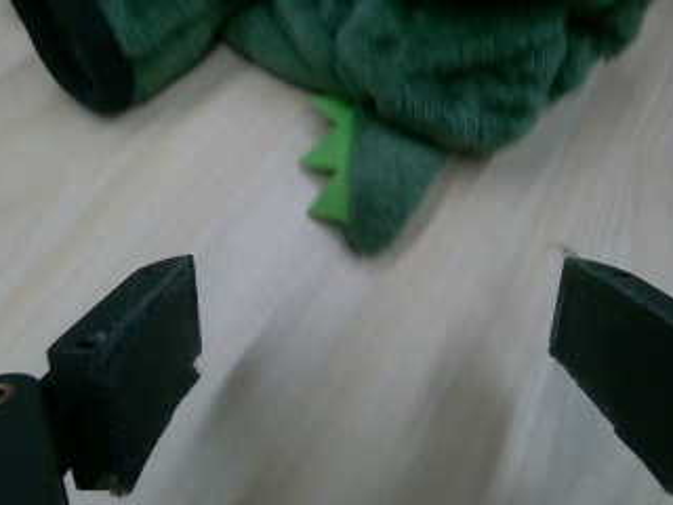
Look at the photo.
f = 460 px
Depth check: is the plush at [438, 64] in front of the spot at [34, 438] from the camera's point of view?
No
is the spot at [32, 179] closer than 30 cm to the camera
Yes
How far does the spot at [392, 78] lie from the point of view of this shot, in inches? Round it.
Roughly 5 in.
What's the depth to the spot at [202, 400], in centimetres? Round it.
It's roughly 11 cm from the lens.
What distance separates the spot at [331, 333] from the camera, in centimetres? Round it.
12 cm or so.
